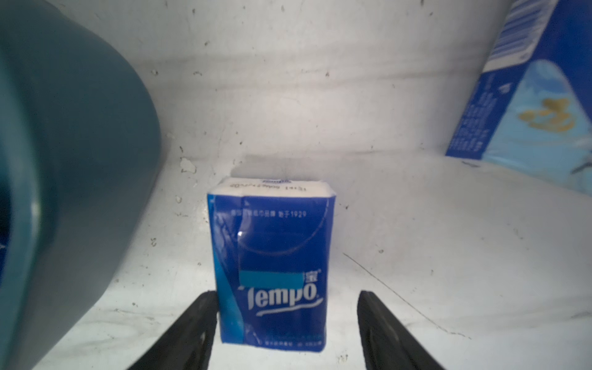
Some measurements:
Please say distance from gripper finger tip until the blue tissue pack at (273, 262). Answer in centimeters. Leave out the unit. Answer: 2.6
